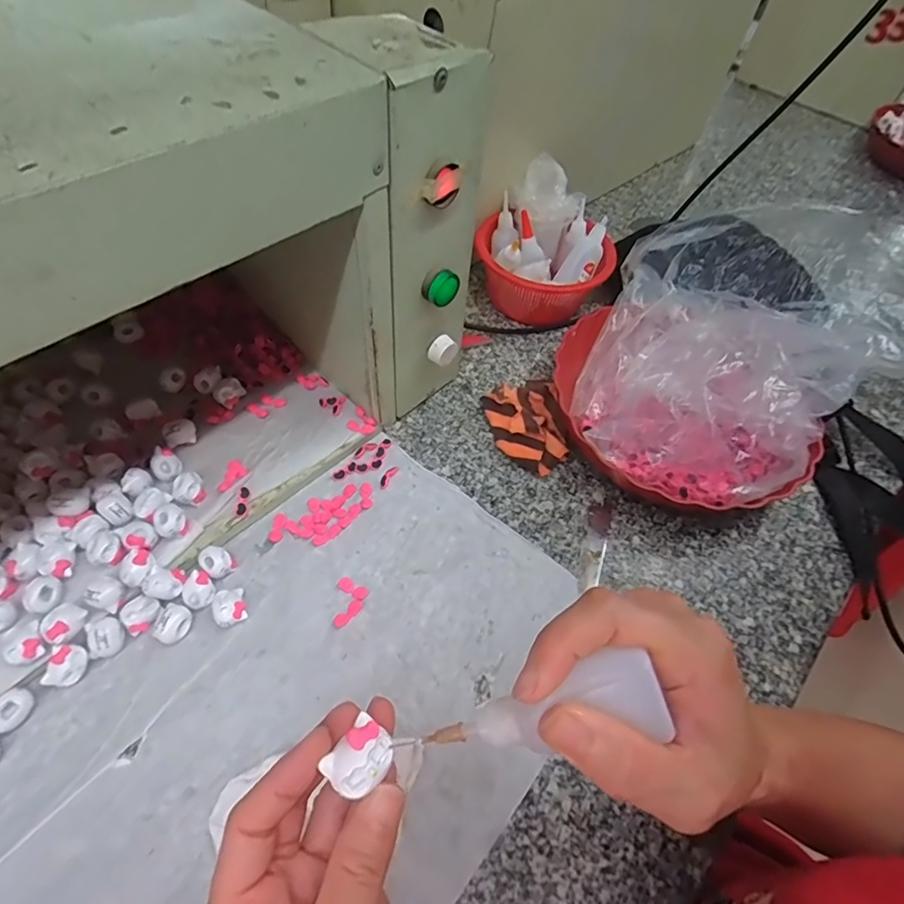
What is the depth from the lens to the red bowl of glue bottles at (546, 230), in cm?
57.3
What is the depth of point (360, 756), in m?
0.195
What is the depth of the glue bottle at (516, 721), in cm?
18.5
